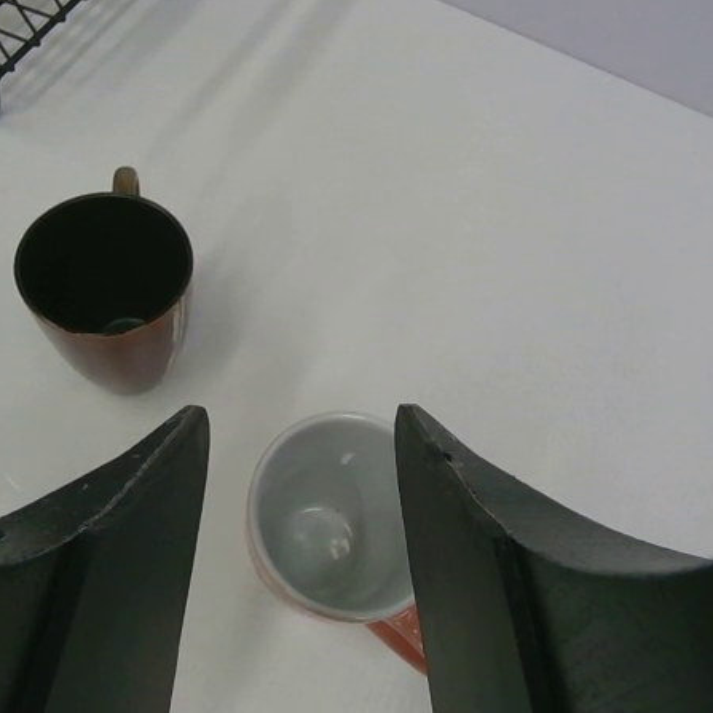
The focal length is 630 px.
Which side of the image, left or right, is nearer to the dark mug? -> Left
In a left-right flipped copy of this image, is the dark mug to the right or left of the gripper? -> Right
